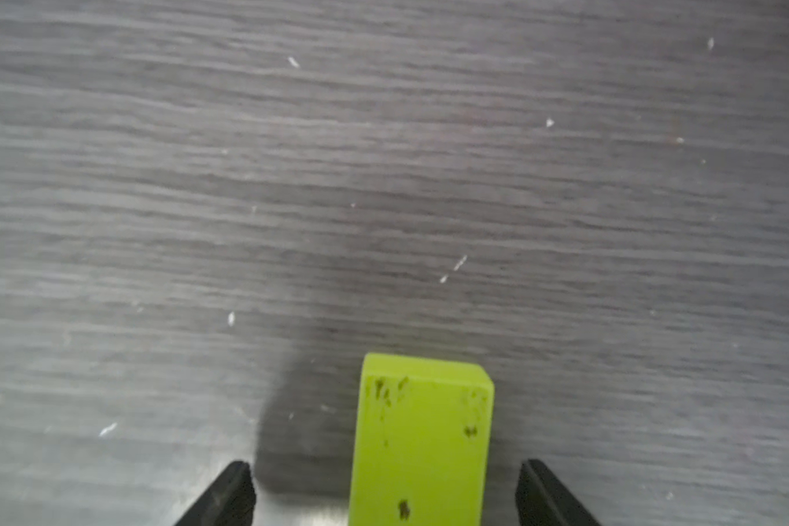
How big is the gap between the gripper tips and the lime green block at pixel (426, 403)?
Approximately 29 mm.

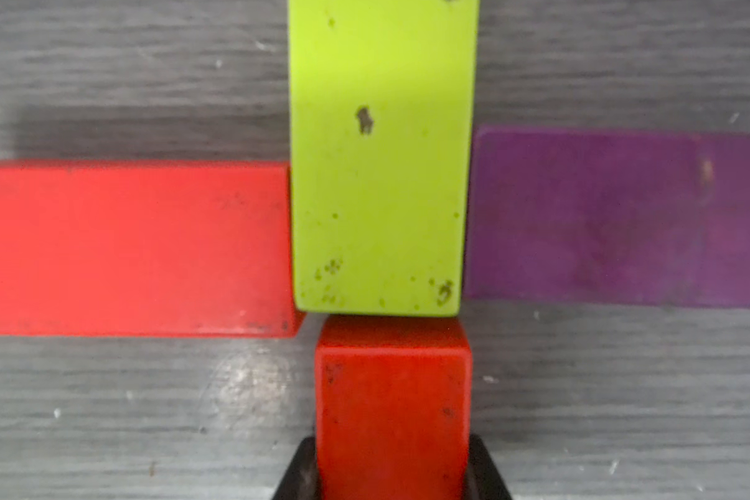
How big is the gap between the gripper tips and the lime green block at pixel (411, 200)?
Approximately 59 mm.

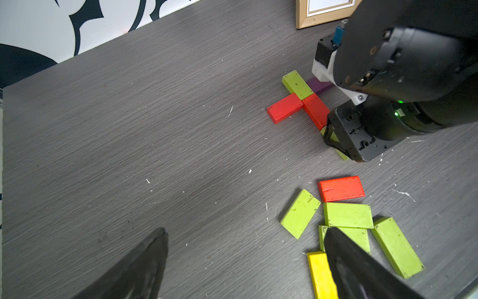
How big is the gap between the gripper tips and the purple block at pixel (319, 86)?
Approximately 295 mm.

